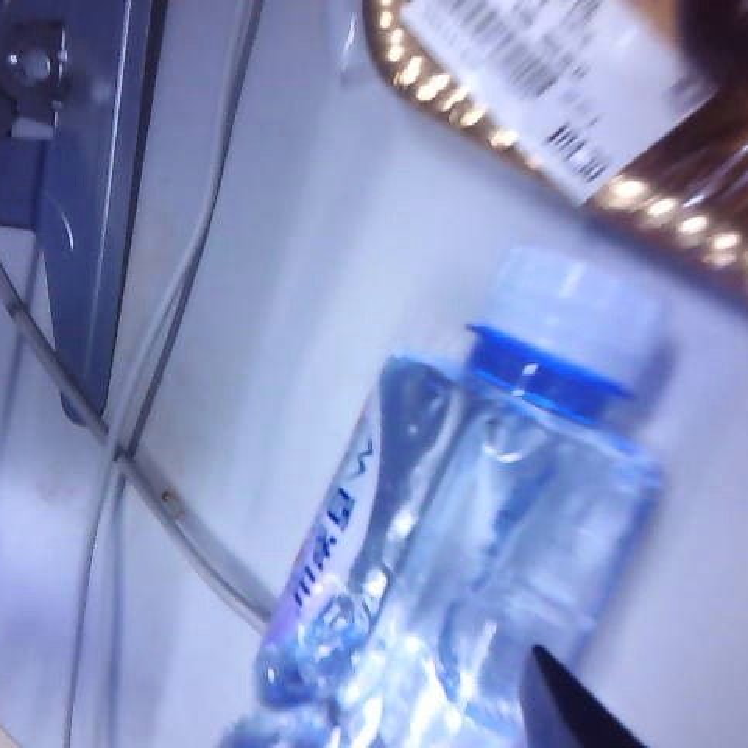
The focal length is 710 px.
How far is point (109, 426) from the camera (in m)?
0.232
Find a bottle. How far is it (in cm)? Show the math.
Position in the image: (488, 502)
Endpoints: (349, 452), (617, 574)
Size in pixels = √((617 - 349)² + (574 - 452)²) = 294 px
True size ≈ 6.1 cm
Depth = focal length · true size / size in pixels = 710 · 6.1 / 294 = 14.7 cm
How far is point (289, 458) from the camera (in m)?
0.198
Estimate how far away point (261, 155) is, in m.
0.205
